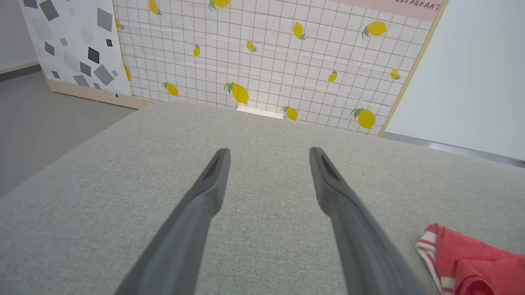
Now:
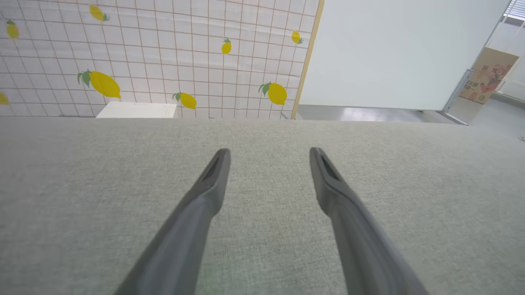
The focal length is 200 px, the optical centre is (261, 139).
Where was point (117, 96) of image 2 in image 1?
[245, 102]
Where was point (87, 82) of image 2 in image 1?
[229, 90]
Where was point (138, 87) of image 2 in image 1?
[261, 99]
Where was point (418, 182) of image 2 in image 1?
[476, 189]
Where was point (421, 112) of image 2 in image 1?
[523, 163]
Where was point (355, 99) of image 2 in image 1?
[446, 136]
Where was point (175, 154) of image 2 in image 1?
[329, 142]
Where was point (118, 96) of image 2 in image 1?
[245, 102]
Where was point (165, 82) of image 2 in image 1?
[280, 98]
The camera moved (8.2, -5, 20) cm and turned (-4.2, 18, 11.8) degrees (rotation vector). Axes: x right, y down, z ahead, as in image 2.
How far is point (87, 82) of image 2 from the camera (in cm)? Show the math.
In image 1: (229, 90)
Lens distortion: too large to triangulate
Depth ≈ 63.1 cm
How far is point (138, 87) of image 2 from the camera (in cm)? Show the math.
In image 1: (261, 99)
Lens distortion: small
With the camera's turn undone = (261, 99) rotated by (4.2, -18, -11.8) degrees = (185, 88)
Parallax in x = 185 − 138 = 47 px
Pixels from centre = 185 − 261 = -76 px
Depth = (focal length × move right − pixels from centre × move ahead) ÷ parallax = (200 × 8.2 − (-76) × 20) ÷ 47 = (1640 − (-1520)) ÷ 47 = 3160 ÷ 47 = 67.2 cm
